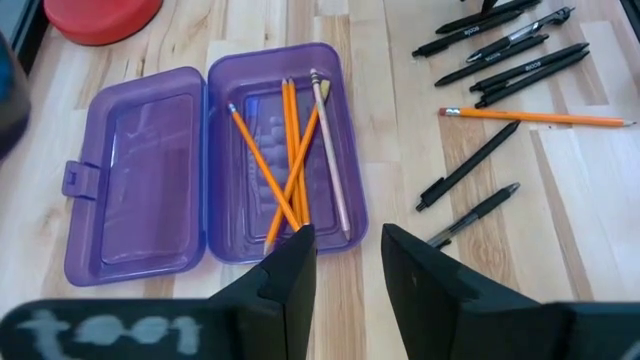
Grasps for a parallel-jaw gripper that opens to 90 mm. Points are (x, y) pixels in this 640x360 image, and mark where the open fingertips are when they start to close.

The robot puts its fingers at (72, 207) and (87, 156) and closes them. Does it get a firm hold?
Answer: Yes

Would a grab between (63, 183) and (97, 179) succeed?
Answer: Yes

